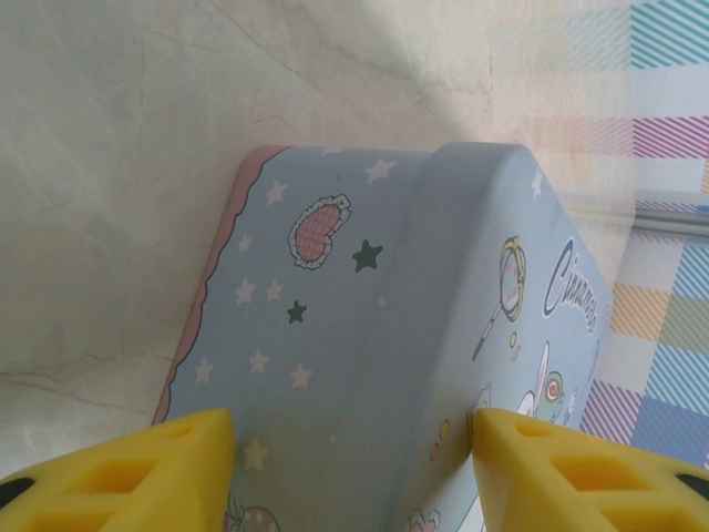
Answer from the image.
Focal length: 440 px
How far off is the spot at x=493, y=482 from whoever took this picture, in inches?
3.2 inches or so.
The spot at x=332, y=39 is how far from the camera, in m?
The depth is 0.139 metres.
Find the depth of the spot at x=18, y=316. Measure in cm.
Its depth is about 8.9 centimetres.
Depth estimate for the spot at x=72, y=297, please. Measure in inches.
Roughly 3.8 inches from the viewpoint.
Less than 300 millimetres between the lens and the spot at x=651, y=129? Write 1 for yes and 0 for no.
0
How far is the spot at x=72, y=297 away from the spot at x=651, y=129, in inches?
Close to 27.4 inches.
